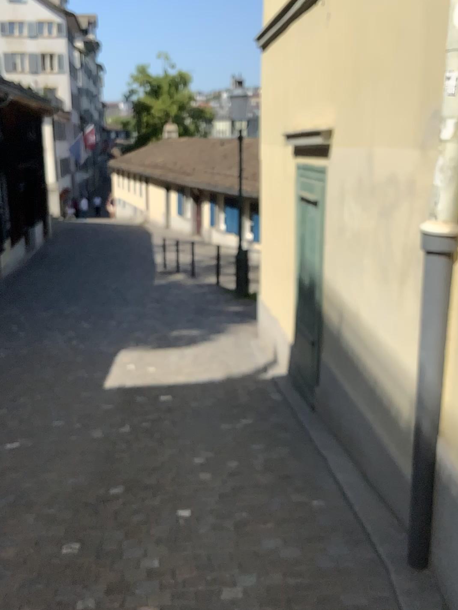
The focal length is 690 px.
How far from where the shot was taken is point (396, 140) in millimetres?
3298

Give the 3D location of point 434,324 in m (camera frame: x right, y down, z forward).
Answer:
(0.80, 0.07, 2.71)

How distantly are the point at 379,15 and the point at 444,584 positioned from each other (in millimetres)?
2762

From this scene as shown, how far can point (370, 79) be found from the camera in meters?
3.82

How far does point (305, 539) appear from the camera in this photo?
322 centimetres

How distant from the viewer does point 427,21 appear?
2.91 meters

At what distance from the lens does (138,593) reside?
109 inches

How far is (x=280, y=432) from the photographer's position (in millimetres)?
4980

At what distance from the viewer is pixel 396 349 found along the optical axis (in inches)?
130

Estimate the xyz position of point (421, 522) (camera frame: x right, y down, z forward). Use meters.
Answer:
(0.77, 0.88, 2.78)

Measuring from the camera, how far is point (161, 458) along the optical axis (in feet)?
14.7

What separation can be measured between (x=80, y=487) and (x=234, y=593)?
155cm

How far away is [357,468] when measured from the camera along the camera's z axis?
392 centimetres

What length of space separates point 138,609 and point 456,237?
6.10 feet

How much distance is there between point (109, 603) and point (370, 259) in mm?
2168

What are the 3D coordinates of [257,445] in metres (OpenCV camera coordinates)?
(0.19, 0.96, 4.69)
